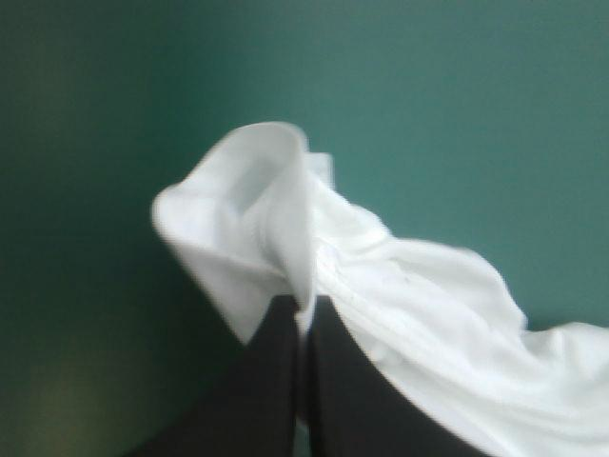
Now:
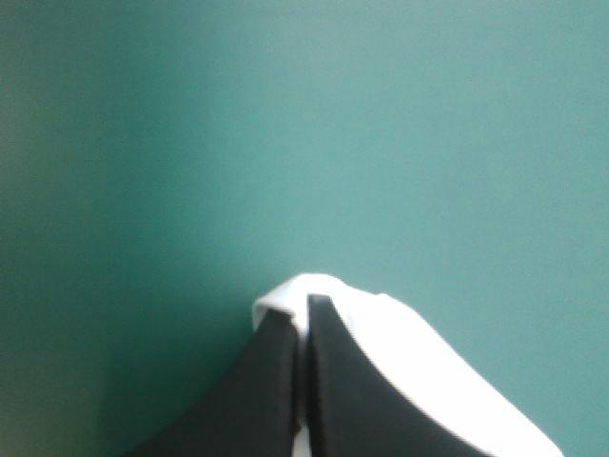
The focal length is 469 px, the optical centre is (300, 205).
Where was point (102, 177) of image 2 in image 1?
[187, 97]
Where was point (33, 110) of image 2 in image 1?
[146, 61]
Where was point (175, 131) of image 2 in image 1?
[225, 69]
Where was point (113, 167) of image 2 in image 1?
[193, 91]
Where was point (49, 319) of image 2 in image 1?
[168, 174]
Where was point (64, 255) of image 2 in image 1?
[172, 141]
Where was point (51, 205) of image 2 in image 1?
[162, 114]
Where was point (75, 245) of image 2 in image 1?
[177, 135]
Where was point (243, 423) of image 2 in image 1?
on the gripper
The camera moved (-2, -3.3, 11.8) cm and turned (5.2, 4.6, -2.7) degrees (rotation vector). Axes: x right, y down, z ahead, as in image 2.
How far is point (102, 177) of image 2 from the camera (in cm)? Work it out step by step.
Same point in image 1: (187, 97)
Lens distortion: small
Corrected for the turn = (187, 97) rotated by (-5.2, -4.6, 2.7) degrees = (153, 133)
Disparity in x = 153 - 102 = 51 px
Pixels from centre = 153 - 300 = -147 px
Depth = (focal length · move right - pixels from centre · move ahead) / disparity = (469 · (-2) - (-147) · 11.8) / 51 = (-938 - (-1734.6)) / 51 = 796.6 / 51 = 15.6 cm
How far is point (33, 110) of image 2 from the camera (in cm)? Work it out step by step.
Same point in image 1: (146, 61)
Lens distortion: small
Corrected for the turn = (146, 61) rotated by (-5.2, -4.6, 2.7) degrees = (114, 95)
Disparity in x = 114 - 33 = 81 px
Pixels from centre = 114 - 300 = -186 px
Depth = (focal length · move right - pixels from centre · move ahead) / disparity = (469 · (-2) - (-186) · 11.8) / 81 = (-938 - (-2194.8)) / 81 = 1256.8 / 81 = 15.5 cm
